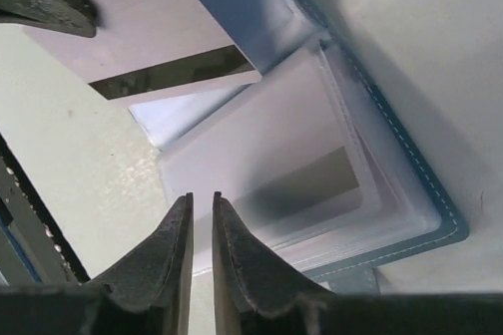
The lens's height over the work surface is 14.2 cm.
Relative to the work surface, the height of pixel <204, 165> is 1.9 cm.
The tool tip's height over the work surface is 4.0 cm.
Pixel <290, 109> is 1.9 cm above the work surface.
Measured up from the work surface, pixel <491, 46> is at 0.0 cm.
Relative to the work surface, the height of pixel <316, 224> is 3.2 cm.
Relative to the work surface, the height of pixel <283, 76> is 1.6 cm.
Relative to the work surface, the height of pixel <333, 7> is 0.0 cm.
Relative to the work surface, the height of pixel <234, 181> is 2.3 cm.
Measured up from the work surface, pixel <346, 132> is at 2.4 cm.
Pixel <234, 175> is 2.3 cm above the work surface.
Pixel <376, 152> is 2.0 cm above the work surface.
